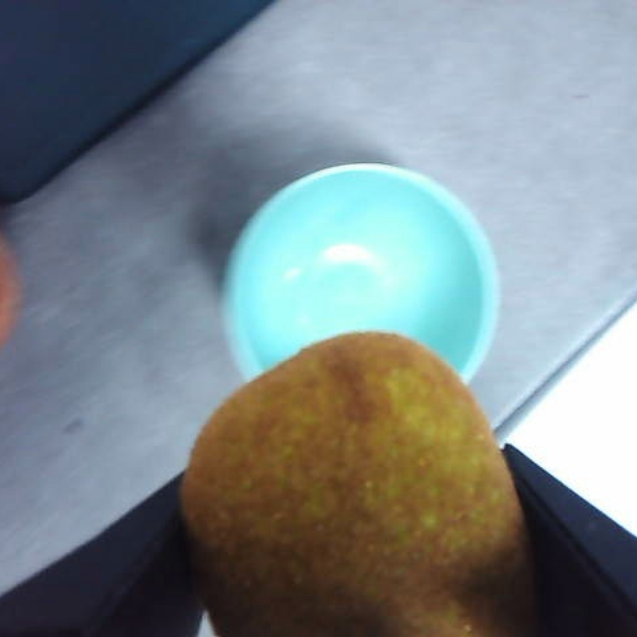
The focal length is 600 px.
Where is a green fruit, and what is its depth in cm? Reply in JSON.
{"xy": [351, 507], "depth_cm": 8.4}
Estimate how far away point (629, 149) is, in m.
0.356
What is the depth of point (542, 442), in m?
0.343
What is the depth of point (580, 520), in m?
0.090
